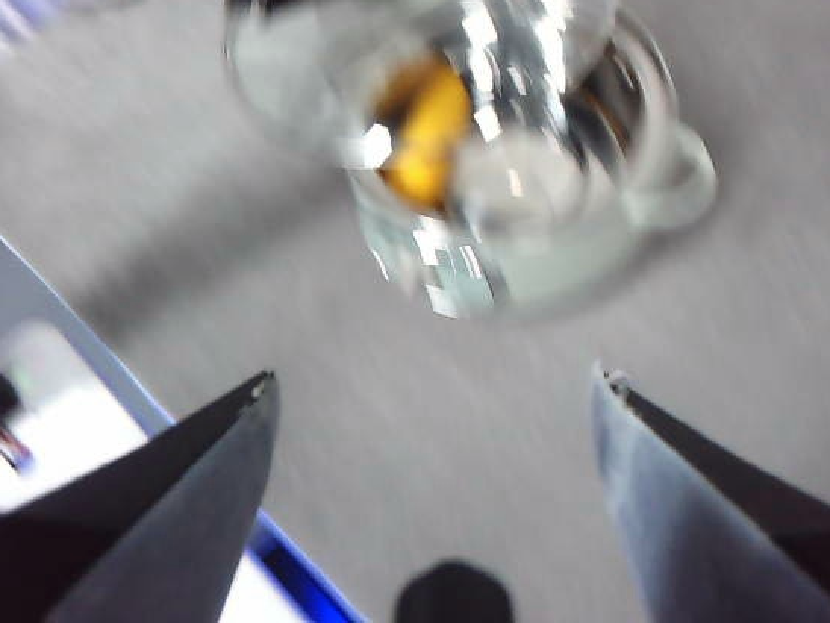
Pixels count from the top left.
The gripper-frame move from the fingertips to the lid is 2 in to the right, 2 in up and 16 in forward.
